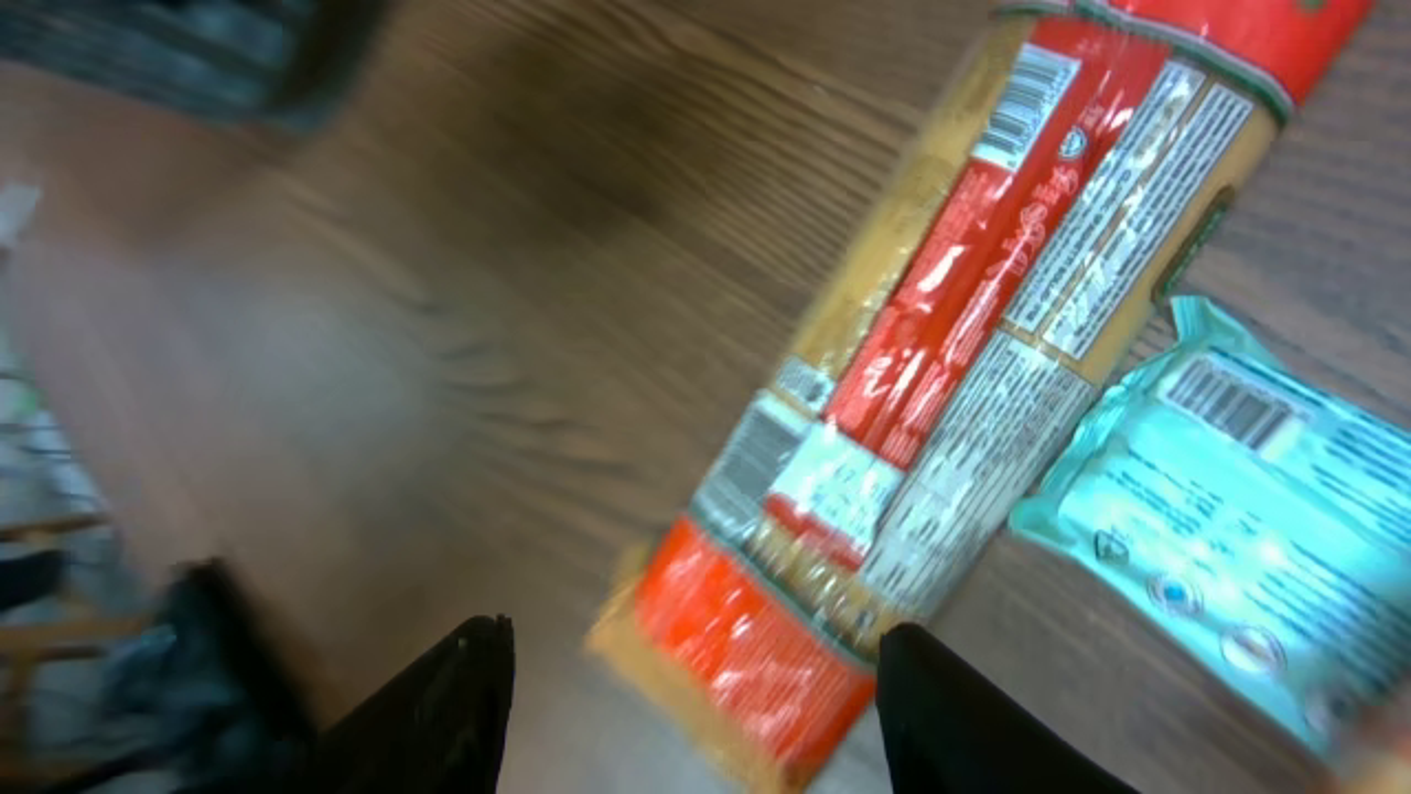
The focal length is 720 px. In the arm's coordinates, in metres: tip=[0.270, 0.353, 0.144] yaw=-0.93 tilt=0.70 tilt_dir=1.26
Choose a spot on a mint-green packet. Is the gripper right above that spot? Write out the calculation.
Mint-green packet: at (1222, 497)
Going straight down, the gripper lands at: (886, 564)
Offset right in the image: about 0.081 m
Offset up in the image: about 0.020 m
Image right, in the arm's axes = (cos(yaw), sin(yaw)) = (cos(-0.93), sin(-0.93)) = (0.598, -0.802)
Image up, in the arm's axes = (-sin(yaw), cos(yaw)) = (0.802, 0.598)
Move = offset right * image right + offset up * image up = 0.081 * (0.598, -0.802) + 0.020 * (0.802, 0.598) = (0.064, -0.053) m
New position = tip + move = (0.270, 0.353) + (0.064, -0.053) = (0.334, 0.300) m
Distance to move = sqrt(0.064^2 + (-0.053)^2) = 0.083 m
Lined up (within 0.02 m)? 0.083 >= 0.02, so no
